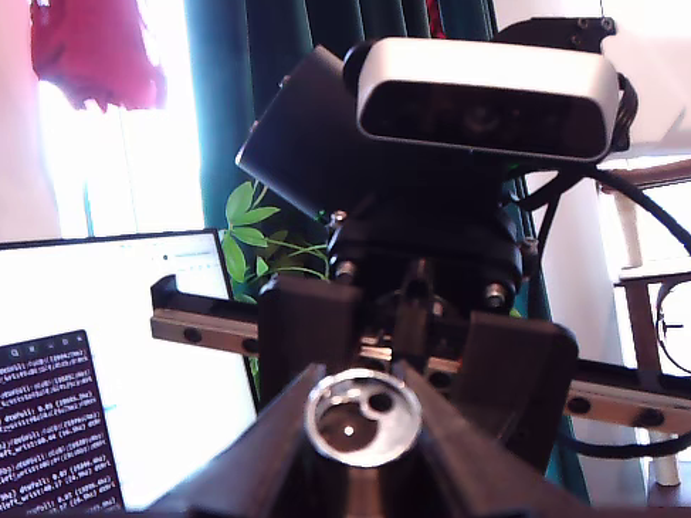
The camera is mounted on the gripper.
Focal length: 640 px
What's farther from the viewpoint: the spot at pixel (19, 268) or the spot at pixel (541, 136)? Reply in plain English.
The spot at pixel (19, 268) sits farther back.

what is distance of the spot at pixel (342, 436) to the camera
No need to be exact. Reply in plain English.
Looks like 10 cm.

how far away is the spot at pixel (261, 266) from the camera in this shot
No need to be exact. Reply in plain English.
Roughly 84 cm from the viewpoint.

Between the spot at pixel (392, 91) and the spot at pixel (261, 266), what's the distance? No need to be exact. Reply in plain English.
Just about 66 cm.

